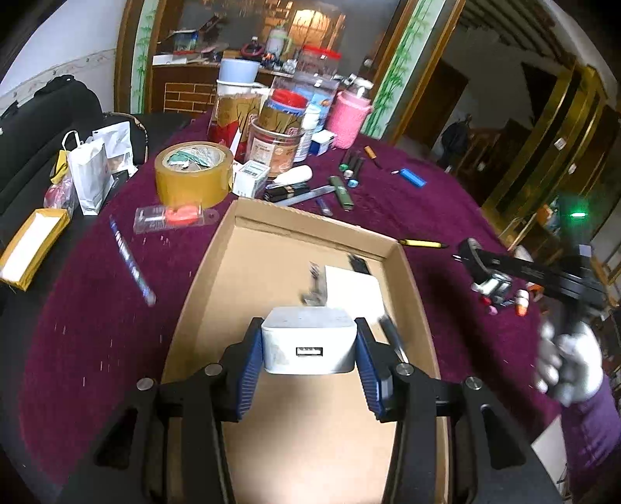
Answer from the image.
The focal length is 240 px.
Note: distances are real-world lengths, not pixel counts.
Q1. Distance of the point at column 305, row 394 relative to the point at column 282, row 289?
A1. Around 102 mm.

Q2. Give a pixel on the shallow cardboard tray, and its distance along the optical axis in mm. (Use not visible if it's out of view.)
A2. column 272, row 221, 267 mm

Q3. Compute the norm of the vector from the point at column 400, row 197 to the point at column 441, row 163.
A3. Around 3373 mm.

